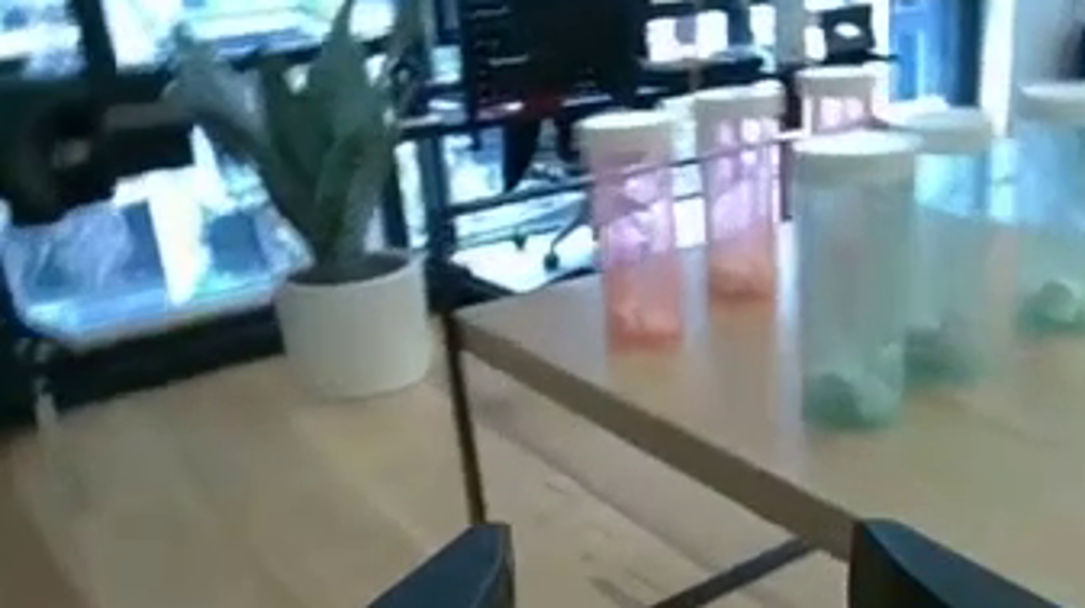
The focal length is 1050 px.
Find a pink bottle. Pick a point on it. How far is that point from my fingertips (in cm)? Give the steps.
Where the fingertips would meet: pixel (701, 564), depth: about 10.9 cm
Pink bottle: pixel (626, 139), depth: about 26.9 cm
Ahead = object depth - fingertip depth = 26.9 - 10.9 = 16.0 cm
Right of the fingertips: about -0.4 cm
Down from the fingertips: about -8.2 cm
Distance = sqrt(ahead^2 + right^2 + down^2) = sqrt(16.0^2 + (-0.4)^2 + (-8.2)^2) = 18.0 cm
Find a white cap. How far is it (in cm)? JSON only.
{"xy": [1064, 104], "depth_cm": 25.1}
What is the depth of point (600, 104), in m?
2.768
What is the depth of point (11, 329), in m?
0.669
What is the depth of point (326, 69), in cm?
62.9
